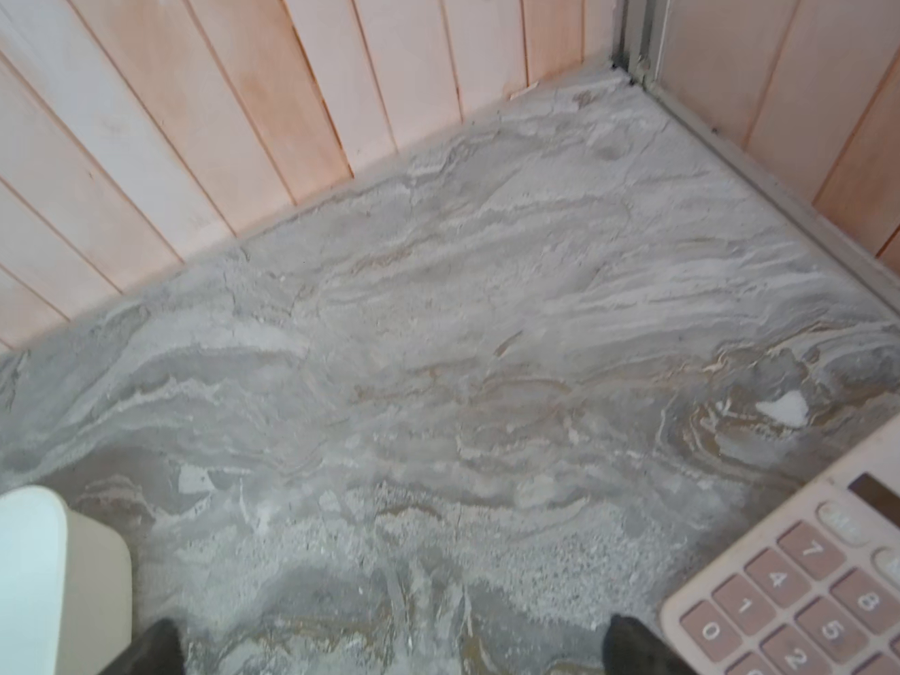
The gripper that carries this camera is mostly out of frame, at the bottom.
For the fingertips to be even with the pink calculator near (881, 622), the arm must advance 5.5 cm.
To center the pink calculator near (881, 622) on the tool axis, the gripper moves 18.0 cm to the right and 6.3 cm down.
